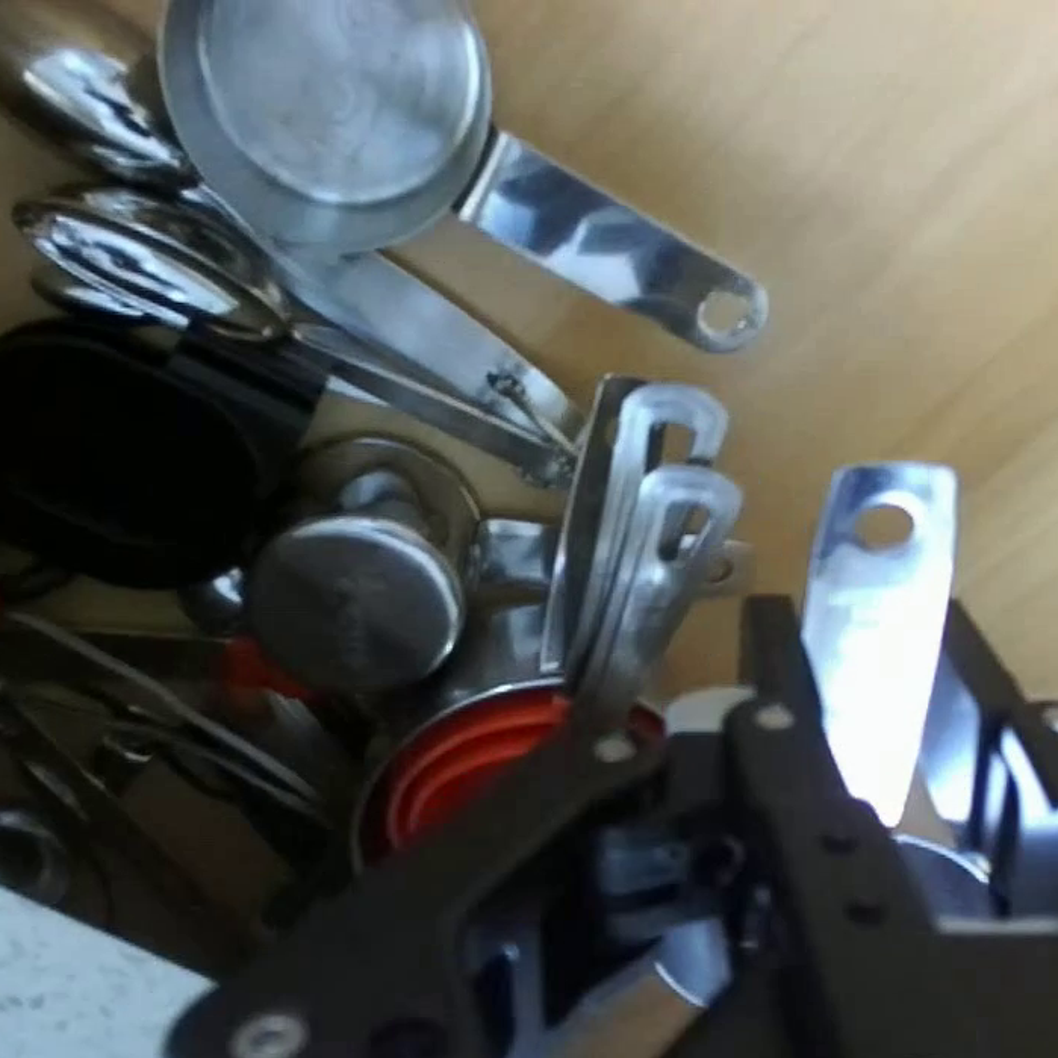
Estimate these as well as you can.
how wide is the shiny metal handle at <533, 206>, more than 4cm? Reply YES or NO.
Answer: NO
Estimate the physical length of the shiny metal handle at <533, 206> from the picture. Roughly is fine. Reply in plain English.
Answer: The physical length of the shiny metal handle at <533, 206> comes to roughly 6cm.
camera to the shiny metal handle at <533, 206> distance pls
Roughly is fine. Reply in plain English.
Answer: The camera is separated from the shiny metal handle at <533, 206> by 20cm.
